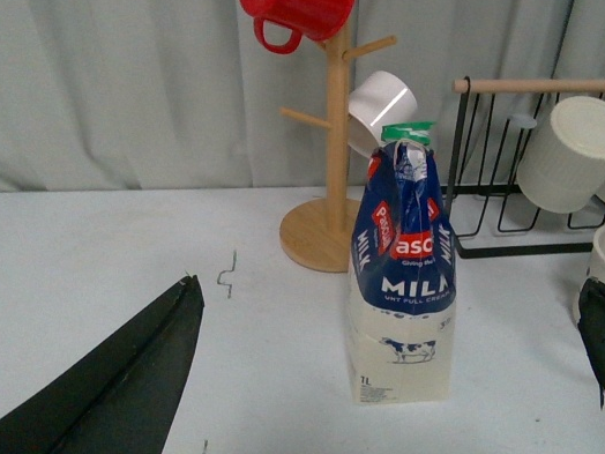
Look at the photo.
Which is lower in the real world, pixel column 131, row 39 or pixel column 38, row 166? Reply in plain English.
Of pixel column 131, row 39 and pixel column 38, row 166, pixel column 38, row 166 is lower.
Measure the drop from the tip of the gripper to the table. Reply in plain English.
The tool tip's height over the table is 256 mm.
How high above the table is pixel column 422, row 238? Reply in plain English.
Relative to the table, the height of pixel column 422, row 238 is 163 mm.
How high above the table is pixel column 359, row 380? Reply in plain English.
Relative to the table, the height of pixel column 359, row 380 is 31 mm.
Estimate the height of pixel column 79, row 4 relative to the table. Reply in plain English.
Measured up from the table, pixel column 79, row 4 is at 237 mm.
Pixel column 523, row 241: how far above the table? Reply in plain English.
Measured up from the table, pixel column 523, row 241 is at 0 mm.
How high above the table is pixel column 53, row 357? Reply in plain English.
Measured up from the table, pixel column 53, row 357 is at 0 mm.
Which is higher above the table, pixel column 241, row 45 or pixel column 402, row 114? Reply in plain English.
Of pixel column 241, row 45 and pixel column 402, row 114, pixel column 241, row 45 is higher.
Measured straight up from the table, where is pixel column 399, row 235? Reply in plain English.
Relative to the table, the height of pixel column 399, row 235 is 164 mm.
